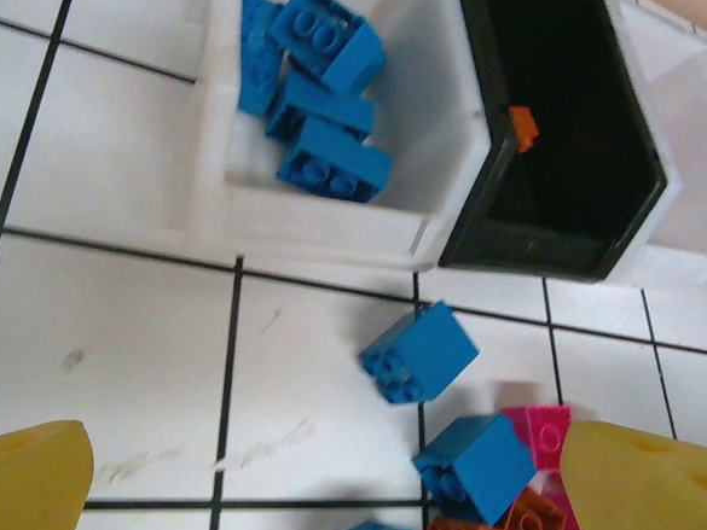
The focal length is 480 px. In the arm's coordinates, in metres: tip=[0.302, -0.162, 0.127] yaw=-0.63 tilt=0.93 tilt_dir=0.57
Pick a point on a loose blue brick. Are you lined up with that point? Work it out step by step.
Loose blue brick: pixel (419, 354)
Where the gripper would land if lowered straight down: (196, 453)
Error right in the image ≈ 0.088 m
Error up in the image ≈ 0.042 m
Image right, in the arm's axes = (cos(yaw), sin(yaw)) = (cos(-0.63), sin(-0.63)) = (0.808, -0.589)
Image up, in the arm's axes = (-sin(yaw), cos(yaw)) = (0.589, 0.808)
Move = error right · image right + error up · image up = 0.088 · (0.808, -0.589) + 0.042 · (0.589, 0.808) = (0.096, -0.018) m
Goal = tip + move = (0.302, -0.162) + (0.096, -0.018) = (0.398, -0.180) m
Distance to move = √(0.096² + (-0.018)²) = 0.098 m
Lined up (within 0.02 m)? 0.098 ≥ 0.02, so no
